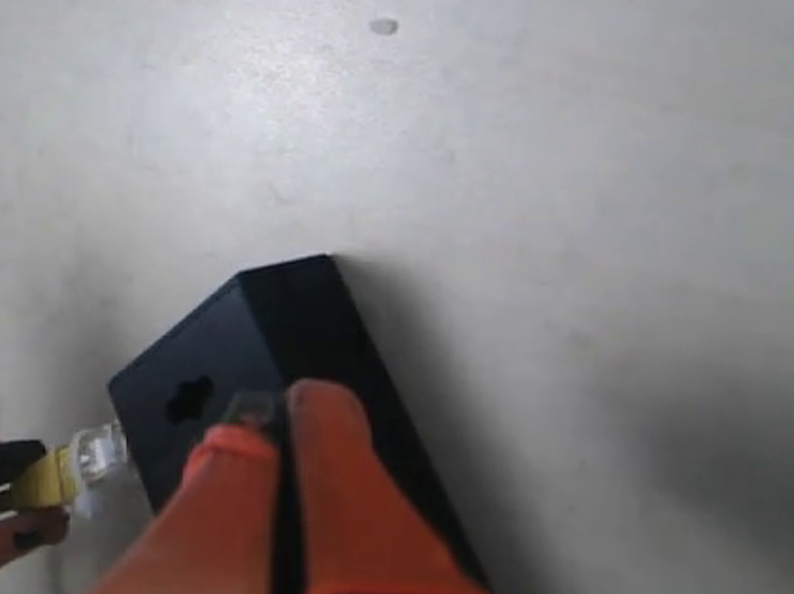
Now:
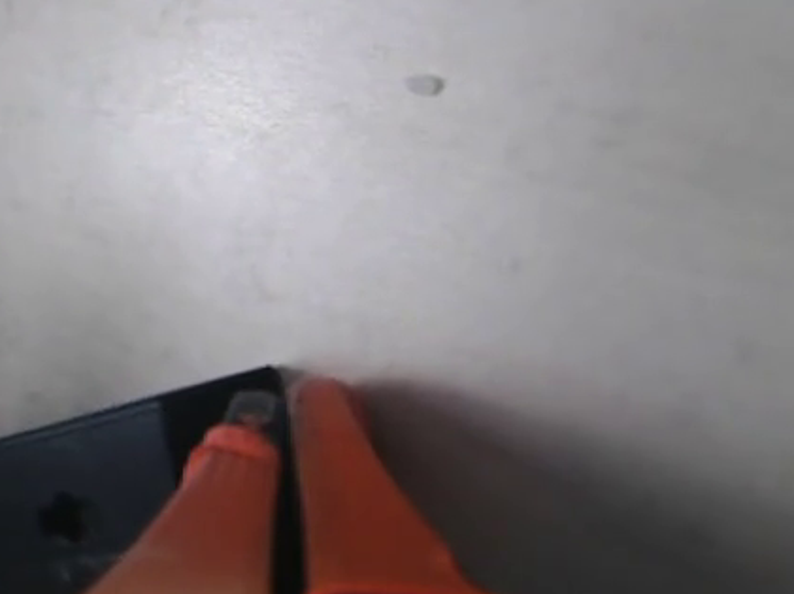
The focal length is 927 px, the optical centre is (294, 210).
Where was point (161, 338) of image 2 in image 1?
[205, 242]
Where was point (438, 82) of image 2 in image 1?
[393, 24]
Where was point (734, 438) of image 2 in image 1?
[603, 269]
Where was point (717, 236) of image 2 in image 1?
[585, 124]
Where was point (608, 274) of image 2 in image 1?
[516, 159]
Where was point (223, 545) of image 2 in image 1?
on the gripper
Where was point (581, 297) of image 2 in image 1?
[499, 178]
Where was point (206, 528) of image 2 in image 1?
on the gripper
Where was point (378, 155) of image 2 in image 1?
[354, 84]
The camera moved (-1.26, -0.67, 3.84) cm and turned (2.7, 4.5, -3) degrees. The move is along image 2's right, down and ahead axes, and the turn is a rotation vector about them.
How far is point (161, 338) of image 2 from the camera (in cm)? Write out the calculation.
In image 1: (205, 242)
Lens distortion: small
Without the rotation = (205, 242) rotated by (-2.7, -4.5, 3) degrees = (128, 280)
Parallax in y = 280 - 338 = -58 px
Pixels from centre = 280 - 210 = 70 px
Depth = (focal length × move down - pixels from centre × move ahead) / parallax = (927 × (-0.67) - 70 × 3.84) / (-58) = (-621.09 - 268.8) / (-58) = -889.89 / (-58) = 15.3 cm
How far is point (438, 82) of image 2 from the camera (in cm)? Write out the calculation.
In image 1: (393, 24)
Lens distortion: small
Without the rotation = (393, 24) rotated by (-2.7, -4.5, 3) degrees = (328, 73)
Parallax in x = 328 - 438 = -110 px
Pixels from centre = 328 - 294 = 34 px
Depth = (focal length × move right - pixels from centre × move ahead) / parallax = (927 × (-1.26) - 34 × 3.84) / (-110) = (-1168.02 - 130.56) / (-110) = -1298.58 / (-110) = 11.8 cm
